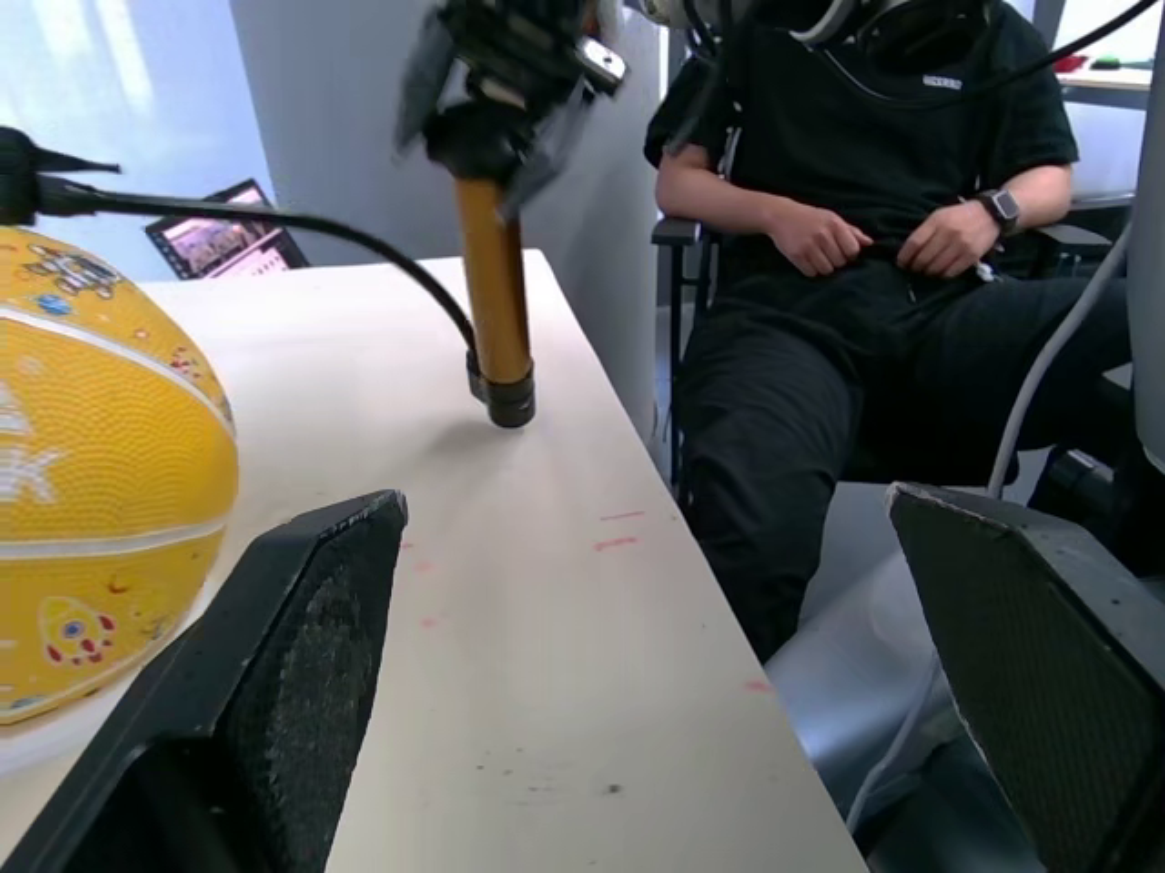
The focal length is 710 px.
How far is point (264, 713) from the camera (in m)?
0.061
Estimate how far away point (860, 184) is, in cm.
96.4
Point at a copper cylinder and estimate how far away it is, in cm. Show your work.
Position in the image: (496, 280)
Edges: (468, 283), (522, 277)
Size in the image = √((522 - 468)² + (283 - 277)²) = 54 px
Physical size ≈ 2.7 cm
Depth = focal length × physical size / size in the image = 710 × 2.7 / 54 = 35.5 cm
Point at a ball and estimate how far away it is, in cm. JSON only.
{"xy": [119, 459], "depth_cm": 21.3}
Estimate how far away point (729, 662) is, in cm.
27.0
